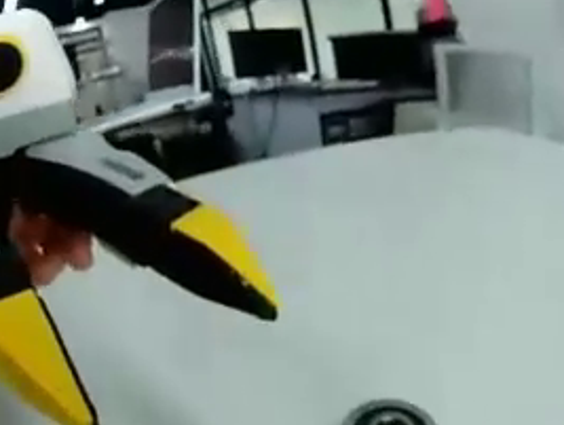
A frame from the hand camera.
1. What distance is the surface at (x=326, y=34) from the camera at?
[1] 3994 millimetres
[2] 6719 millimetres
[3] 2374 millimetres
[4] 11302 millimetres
[1] 3994 millimetres
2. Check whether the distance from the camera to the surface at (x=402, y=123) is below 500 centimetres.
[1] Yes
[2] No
[1] Yes
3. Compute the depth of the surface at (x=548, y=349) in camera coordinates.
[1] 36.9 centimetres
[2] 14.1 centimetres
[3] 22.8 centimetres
[3] 22.8 centimetres
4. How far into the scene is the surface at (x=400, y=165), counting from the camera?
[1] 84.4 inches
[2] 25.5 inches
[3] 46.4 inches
[2] 25.5 inches
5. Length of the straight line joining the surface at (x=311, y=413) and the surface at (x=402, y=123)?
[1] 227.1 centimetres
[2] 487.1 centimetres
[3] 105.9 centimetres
[1] 227.1 centimetres
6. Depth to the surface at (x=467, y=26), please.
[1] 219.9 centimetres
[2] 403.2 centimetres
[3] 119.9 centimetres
[1] 219.9 centimetres
